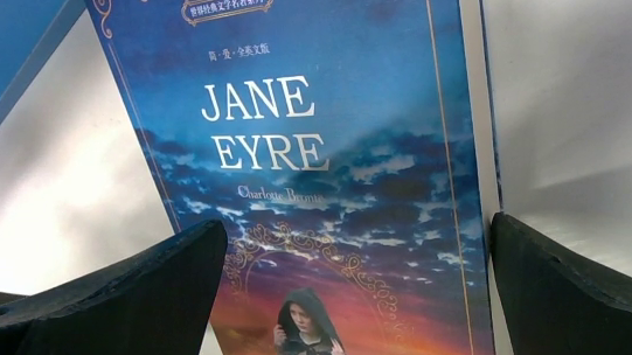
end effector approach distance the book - 3.3 cm
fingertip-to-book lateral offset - left: 2.0 cm
